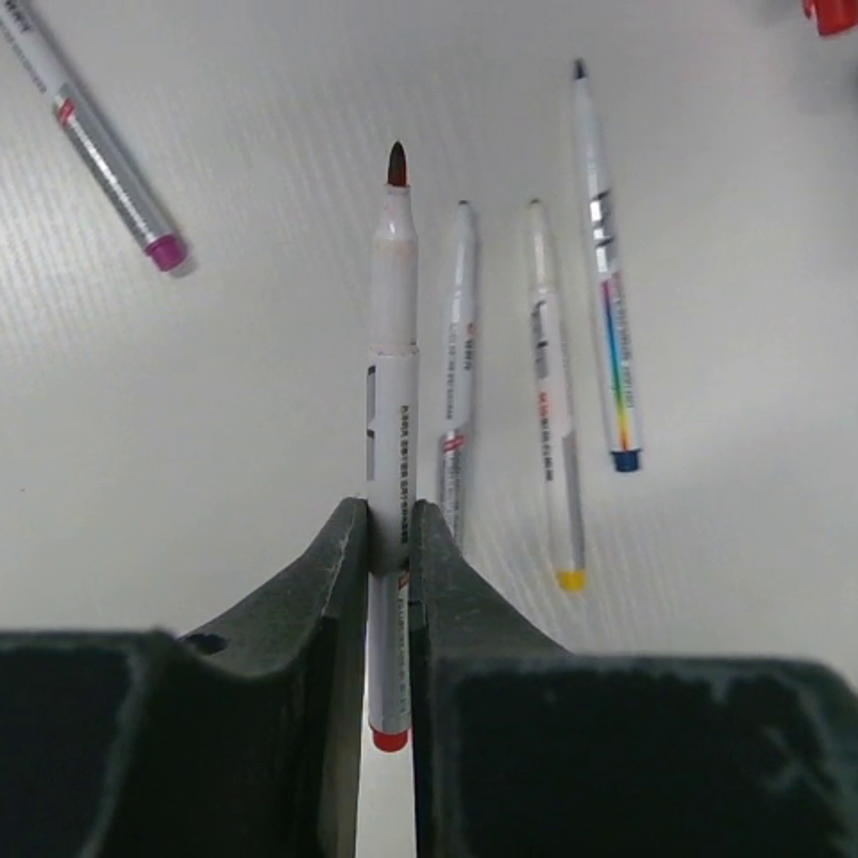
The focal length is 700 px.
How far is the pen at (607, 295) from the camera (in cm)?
23.1
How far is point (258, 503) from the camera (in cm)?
22.7
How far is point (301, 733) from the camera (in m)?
0.070
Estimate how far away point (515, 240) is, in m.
0.230
